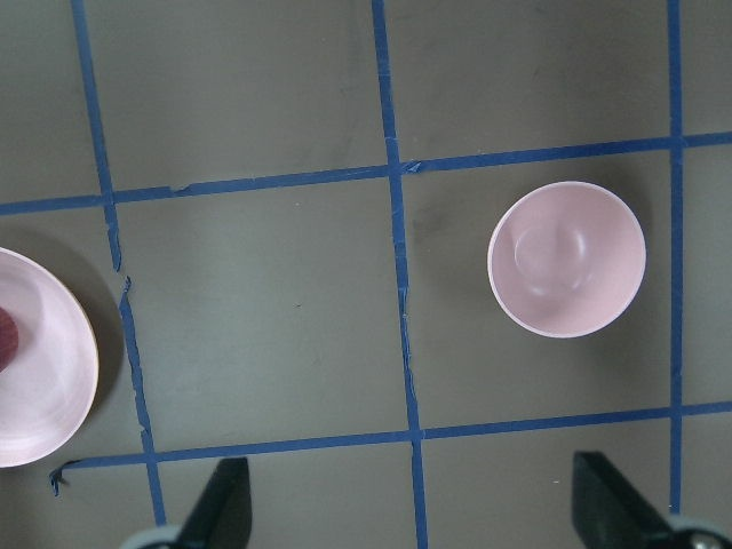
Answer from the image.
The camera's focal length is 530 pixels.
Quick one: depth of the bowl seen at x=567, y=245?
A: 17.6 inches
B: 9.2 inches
A: 17.6 inches
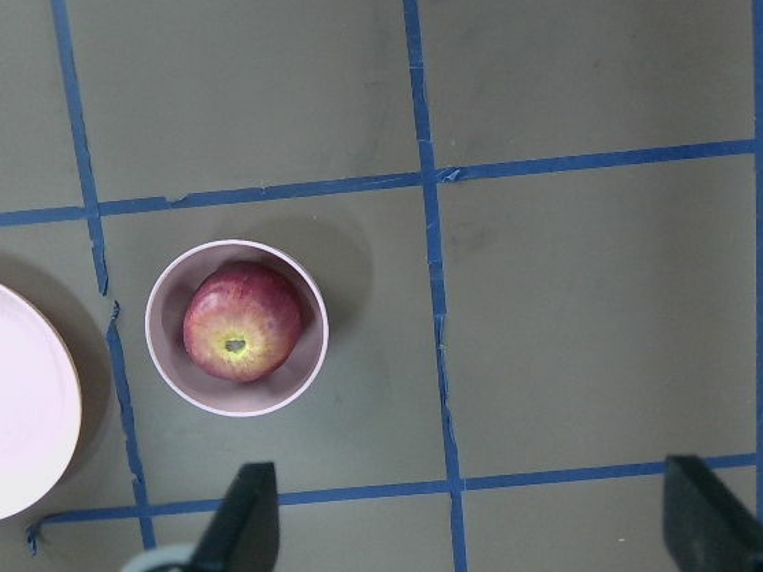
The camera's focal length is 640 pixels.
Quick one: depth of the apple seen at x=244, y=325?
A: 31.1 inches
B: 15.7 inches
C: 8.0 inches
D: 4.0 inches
B: 15.7 inches
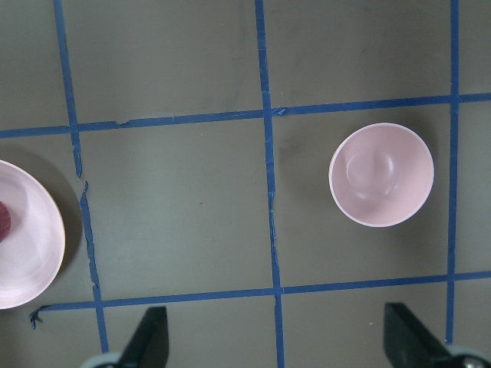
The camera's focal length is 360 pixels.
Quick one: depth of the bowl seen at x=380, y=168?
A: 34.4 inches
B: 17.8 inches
B: 17.8 inches
